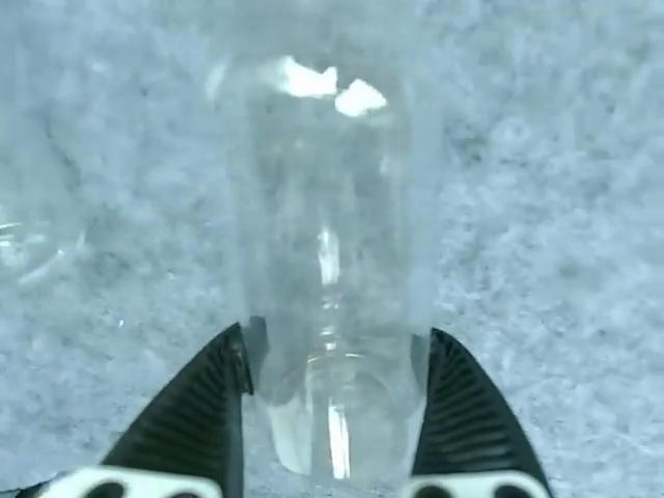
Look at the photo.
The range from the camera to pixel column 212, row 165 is 11 cm.
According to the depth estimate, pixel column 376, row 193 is 11 cm from the camera.
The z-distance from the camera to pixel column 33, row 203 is 13 cm.
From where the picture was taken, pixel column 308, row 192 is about 11 cm away.
